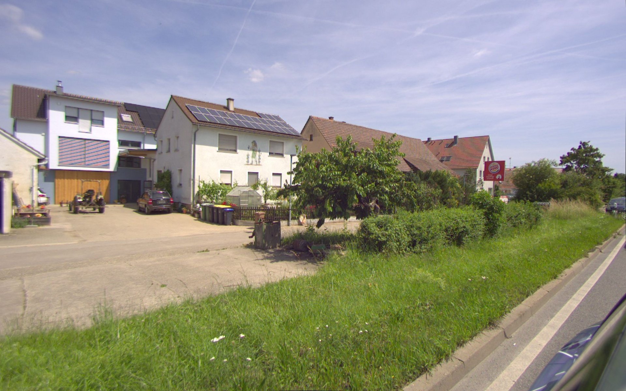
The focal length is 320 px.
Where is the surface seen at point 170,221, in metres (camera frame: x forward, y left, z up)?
(20.02, 8.53, -1.79)

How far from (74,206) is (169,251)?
1645cm

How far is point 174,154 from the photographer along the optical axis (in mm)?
26800

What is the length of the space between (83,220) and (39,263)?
1151 cm

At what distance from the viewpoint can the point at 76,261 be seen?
934 centimetres

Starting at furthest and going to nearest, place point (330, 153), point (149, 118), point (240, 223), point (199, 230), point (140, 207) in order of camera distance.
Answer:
point (149, 118) → point (140, 207) → point (240, 223) → point (199, 230) → point (330, 153)

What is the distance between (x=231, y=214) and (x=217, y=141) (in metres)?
8.60

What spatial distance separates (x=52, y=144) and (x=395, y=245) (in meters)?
31.7

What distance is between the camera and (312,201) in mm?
10864

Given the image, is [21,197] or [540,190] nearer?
[21,197]

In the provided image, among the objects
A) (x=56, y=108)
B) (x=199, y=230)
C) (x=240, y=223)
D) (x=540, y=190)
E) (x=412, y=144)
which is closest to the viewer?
(x=199, y=230)

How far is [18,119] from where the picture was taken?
2676 centimetres

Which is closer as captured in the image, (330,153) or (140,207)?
(330,153)

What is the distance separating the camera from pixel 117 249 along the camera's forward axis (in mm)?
11338

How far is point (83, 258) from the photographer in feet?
32.1

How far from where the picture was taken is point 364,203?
9677 mm

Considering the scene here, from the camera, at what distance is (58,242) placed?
12.6 meters

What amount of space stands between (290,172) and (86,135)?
1063 inches

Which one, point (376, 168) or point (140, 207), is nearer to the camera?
point (376, 168)

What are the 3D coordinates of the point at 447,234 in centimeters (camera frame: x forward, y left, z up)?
(1023, -437, -131)

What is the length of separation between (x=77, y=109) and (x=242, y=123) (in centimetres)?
1549

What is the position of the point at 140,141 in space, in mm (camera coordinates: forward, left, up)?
(32830, 17084, 4905)

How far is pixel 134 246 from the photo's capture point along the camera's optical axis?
39.0 ft
